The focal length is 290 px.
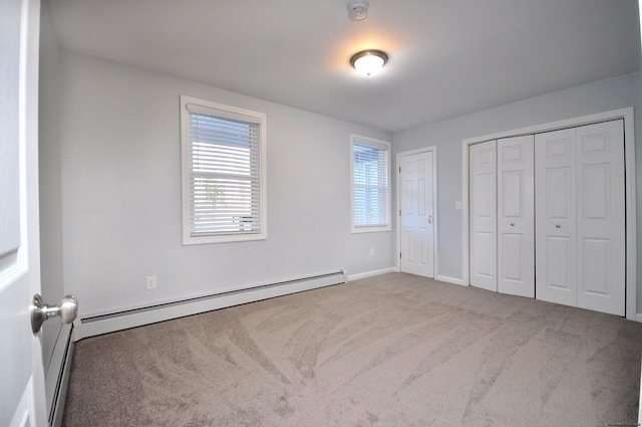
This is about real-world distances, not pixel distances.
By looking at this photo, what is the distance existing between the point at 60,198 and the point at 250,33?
2113mm

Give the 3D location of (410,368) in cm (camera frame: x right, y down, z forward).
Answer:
(64, 111, 207)

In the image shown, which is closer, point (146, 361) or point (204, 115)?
point (146, 361)

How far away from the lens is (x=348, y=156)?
15.3ft

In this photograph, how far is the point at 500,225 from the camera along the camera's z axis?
4027mm

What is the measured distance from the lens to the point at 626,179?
3.06 meters

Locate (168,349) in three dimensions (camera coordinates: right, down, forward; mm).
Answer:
(-1243, 1101, 2350)

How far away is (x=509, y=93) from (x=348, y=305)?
10.6 feet

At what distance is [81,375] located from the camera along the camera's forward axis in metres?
1.98

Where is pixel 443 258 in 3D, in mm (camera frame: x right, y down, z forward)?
(1964, 722, 4621)

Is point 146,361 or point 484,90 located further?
point 484,90

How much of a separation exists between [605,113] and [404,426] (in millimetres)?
3820

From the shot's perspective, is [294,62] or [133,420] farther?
[294,62]

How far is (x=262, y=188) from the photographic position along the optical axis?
367cm

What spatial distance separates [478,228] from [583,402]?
281 cm

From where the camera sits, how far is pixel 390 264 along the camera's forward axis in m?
5.30

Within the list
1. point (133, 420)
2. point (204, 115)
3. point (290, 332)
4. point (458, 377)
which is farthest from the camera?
point (204, 115)

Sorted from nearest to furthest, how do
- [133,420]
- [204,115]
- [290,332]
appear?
[133,420] < [290,332] < [204,115]

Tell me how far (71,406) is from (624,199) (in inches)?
199

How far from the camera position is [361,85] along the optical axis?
3.32 m

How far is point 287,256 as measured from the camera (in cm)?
393

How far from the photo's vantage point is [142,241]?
287 centimetres

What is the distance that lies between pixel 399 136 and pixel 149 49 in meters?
3.98
